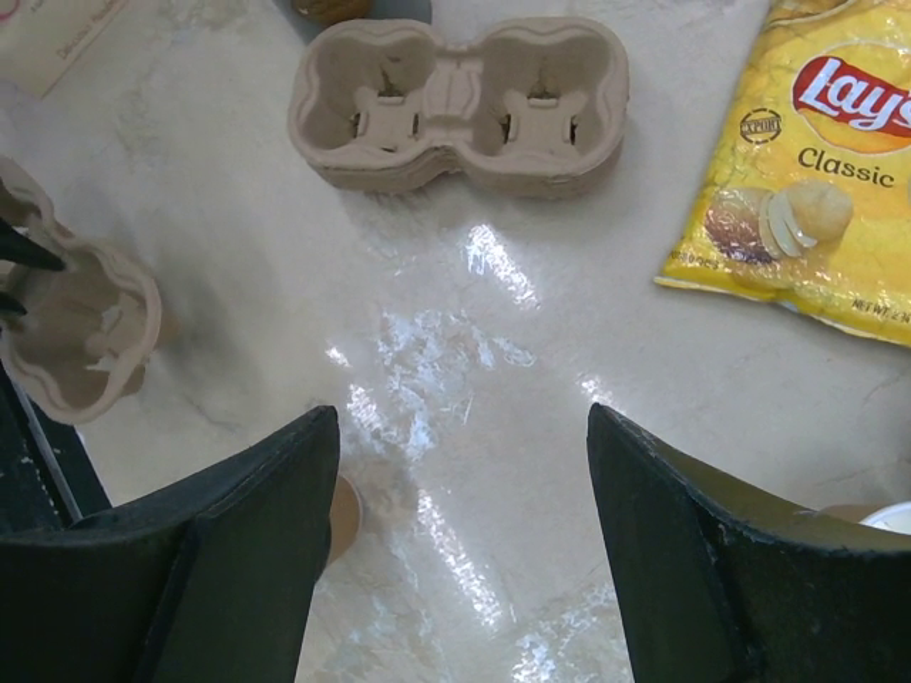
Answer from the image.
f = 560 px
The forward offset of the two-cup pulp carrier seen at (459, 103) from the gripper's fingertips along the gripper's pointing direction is 26 cm.
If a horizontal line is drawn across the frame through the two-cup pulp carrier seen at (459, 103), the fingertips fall below it.
